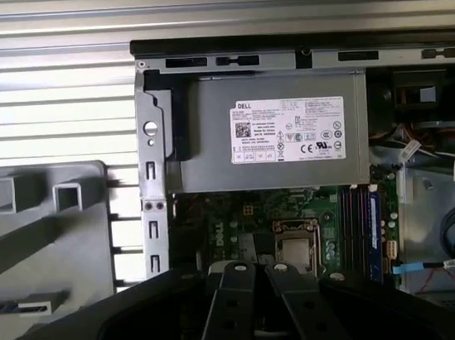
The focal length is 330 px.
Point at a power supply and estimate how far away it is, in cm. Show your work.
Position in the image: (277, 142)
Edges: (189, 131), (366, 124)
Size in pixels = √((366 − 189)² + (131 − 124)²) = 177 px
Real size ≈ 12.1 cm
Depth = focal length × real size ÷ size in pixels = 330 × 12.1 ÷ 177 = 22.6 cm
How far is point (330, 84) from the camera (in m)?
0.223
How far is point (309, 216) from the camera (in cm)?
36.9
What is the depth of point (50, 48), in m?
0.374
